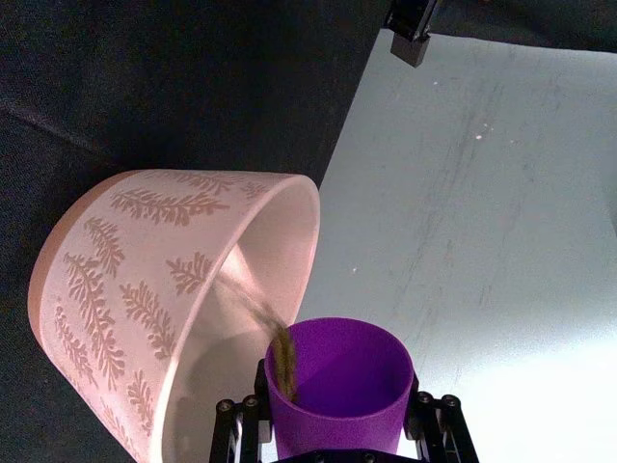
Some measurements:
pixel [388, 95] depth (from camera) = 787 millimeters.
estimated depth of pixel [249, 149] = 270 millimeters.
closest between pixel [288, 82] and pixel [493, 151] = Pixel [288, 82].
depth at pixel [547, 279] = 674 millimeters.
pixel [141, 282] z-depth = 114 millimeters.
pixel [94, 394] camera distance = 123 millimeters.
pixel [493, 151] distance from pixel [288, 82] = 571 millimeters.
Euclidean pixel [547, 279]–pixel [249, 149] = 636 millimeters.
